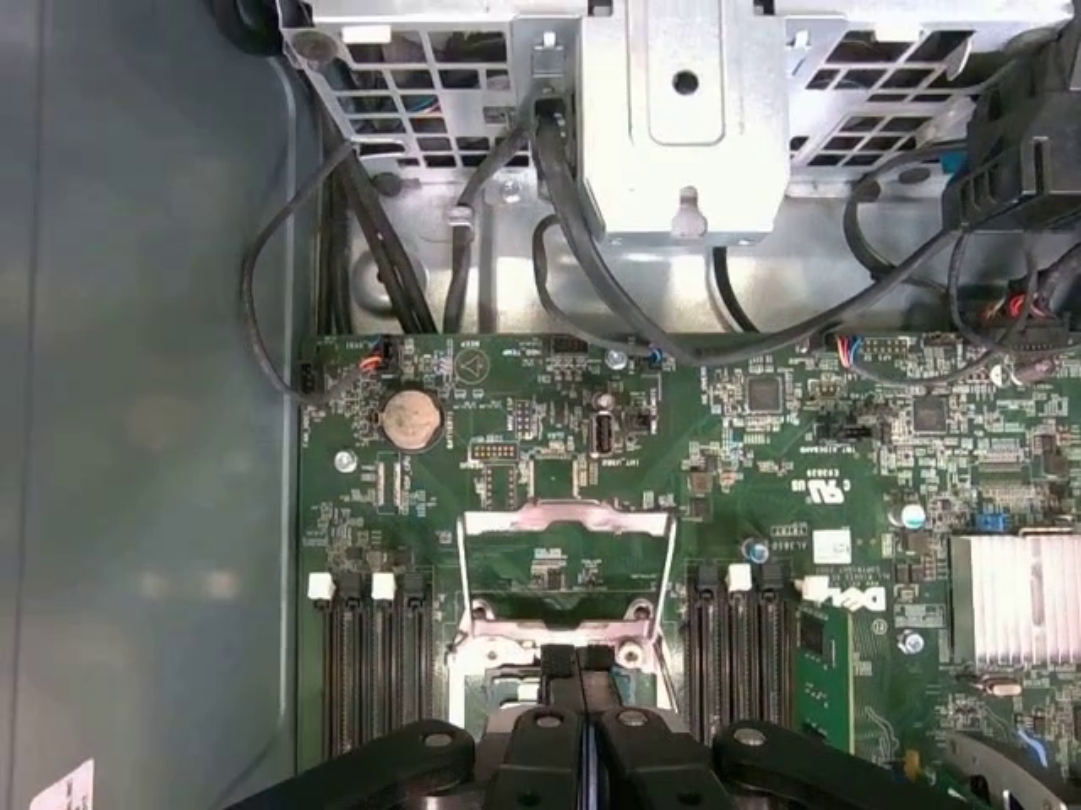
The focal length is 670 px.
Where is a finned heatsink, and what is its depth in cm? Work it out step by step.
Position in the image: (1015, 581)
Opposite edges: (1015, 535), (1015, 664)
Apparent size = 664 - 535 = 129 px
Real size ≈ 4.2 cm
Depth = focal length × real size / apparent size = 670 × 4.2 / 129 = 21.8 cm
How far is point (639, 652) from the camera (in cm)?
22.3
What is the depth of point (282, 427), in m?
0.226
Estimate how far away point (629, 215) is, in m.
0.155
